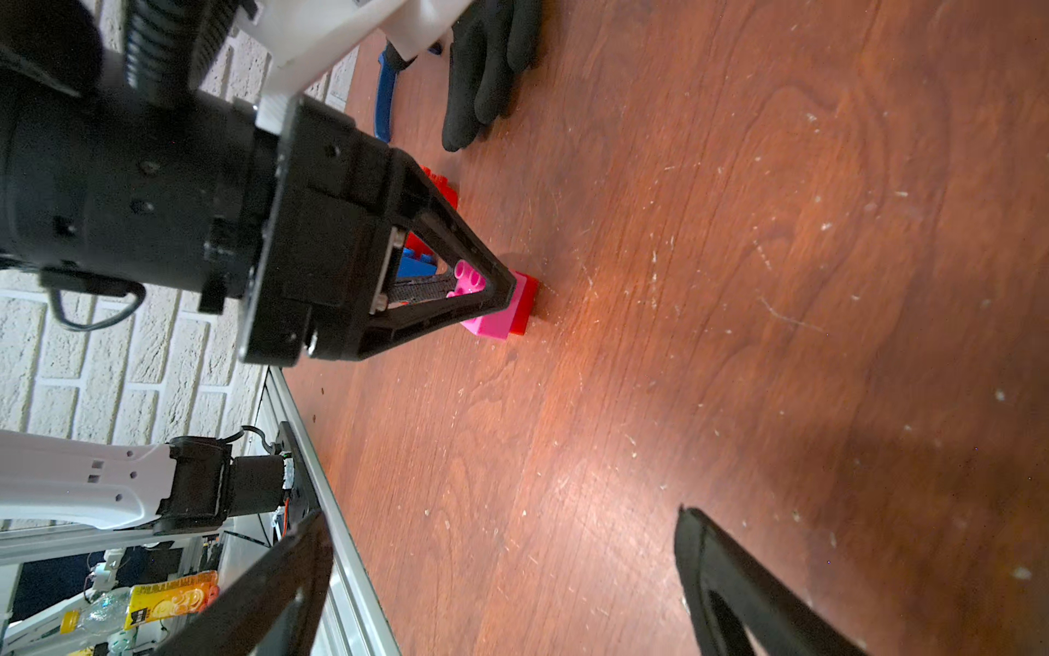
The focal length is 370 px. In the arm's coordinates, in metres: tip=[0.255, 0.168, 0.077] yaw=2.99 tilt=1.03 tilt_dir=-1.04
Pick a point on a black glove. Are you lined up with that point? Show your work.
Black glove: at (497, 25)
Spot straight below the gripper: (642, 498)
Error right in the image ≈ -0.064 m
Error up in the image ≈ 0.262 m
Image right, in the arm's axes = (cos(yaw), sin(yaw)) = (cos(2.99), sin(2.99)) = (-0.989, 0.151)
Image up, in the arm's axes = (-sin(yaw), cos(yaw)) = (-0.151, -0.989)
Move = error right × image right + error up × image up = -0.064 × (-0.989, 0.151) + 0.262 × (-0.151, -0.989) = (0.024, -0.269) m
Goal = tip + move = (0.255, 0.168) + (0.024, -0.269) = (0.279, -0.101) m
Distance to move = √(0.024² + (-0.269)²) = 0.270 m
Lined up (within 0.02 m)? 0.270 ≥ 0.02, so no
